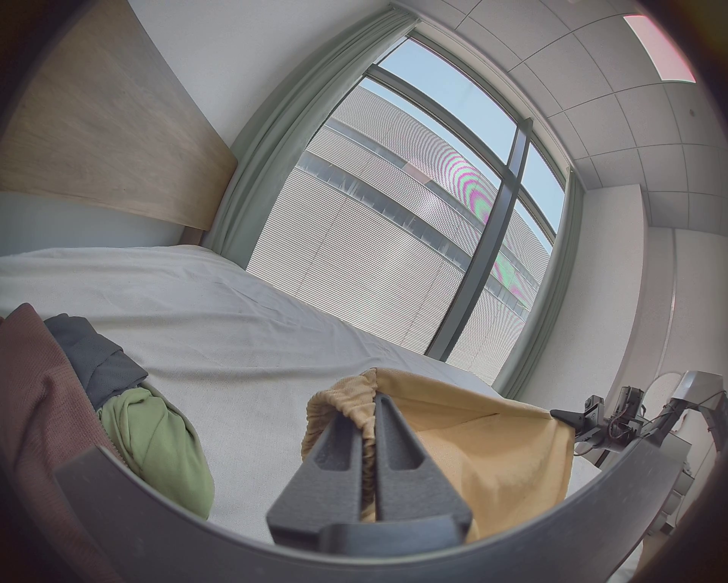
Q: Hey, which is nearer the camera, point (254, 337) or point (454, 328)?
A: point (254, 337)
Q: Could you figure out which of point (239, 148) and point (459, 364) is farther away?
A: point (459, 364)
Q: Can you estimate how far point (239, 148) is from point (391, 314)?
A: about 128.7 cm
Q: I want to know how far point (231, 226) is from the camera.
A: about 82.4 cm
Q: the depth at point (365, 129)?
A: about 103.9 cm
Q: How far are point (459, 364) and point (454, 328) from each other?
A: about 31.9 cm
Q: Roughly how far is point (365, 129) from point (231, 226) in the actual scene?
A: about 100.0 cm
